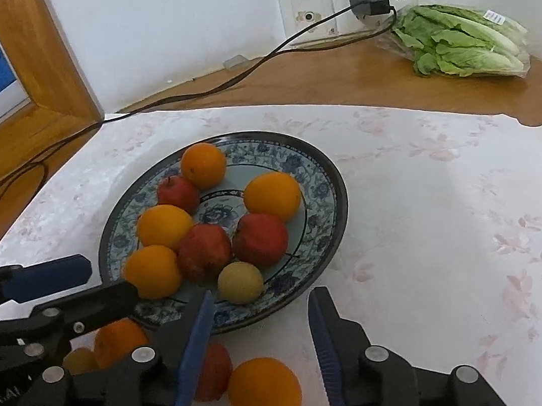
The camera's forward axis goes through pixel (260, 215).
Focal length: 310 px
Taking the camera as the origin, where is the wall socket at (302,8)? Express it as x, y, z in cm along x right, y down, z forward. [6.3, -32.9, 41.2]
